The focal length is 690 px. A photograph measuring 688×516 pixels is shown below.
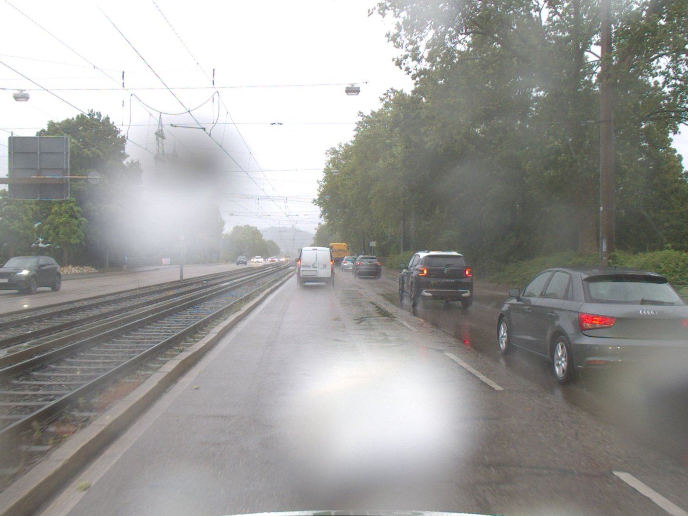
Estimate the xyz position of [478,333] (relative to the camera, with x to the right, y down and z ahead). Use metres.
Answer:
(3.74, 1.99, 19.36)

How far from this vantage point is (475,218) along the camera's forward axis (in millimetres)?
38790

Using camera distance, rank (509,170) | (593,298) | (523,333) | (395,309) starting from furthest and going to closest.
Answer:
(509,170)
(395,309)
(523,333)
(593,298)

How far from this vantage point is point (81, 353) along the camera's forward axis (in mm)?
11775

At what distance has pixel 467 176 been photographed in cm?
3926

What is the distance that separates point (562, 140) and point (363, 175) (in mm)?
51490

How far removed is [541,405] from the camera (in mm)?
7131

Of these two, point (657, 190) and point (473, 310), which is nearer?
point (473, 310)

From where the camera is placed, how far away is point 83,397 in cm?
773

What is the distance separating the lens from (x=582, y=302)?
8158 mm

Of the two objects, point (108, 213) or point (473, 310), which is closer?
point (473, 310)

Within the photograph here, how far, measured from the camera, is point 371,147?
6408 cm

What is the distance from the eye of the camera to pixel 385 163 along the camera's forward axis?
60909 mm

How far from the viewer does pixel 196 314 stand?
19281 millimetres

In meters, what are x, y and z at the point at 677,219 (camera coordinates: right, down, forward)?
(12.79, -1.41, 26.83)

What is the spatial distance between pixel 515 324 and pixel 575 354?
8.06 feet

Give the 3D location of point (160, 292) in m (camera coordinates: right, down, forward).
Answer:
(-8.11, 1.45, 30.50)

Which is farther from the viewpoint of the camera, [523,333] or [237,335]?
[237,335]

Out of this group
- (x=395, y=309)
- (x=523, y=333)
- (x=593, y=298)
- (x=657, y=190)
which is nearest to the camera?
(x=593, y=298)

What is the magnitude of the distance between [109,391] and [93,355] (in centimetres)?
474

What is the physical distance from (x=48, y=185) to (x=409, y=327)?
108 feet

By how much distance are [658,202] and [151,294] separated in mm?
21721

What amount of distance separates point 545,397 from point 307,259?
23938mm
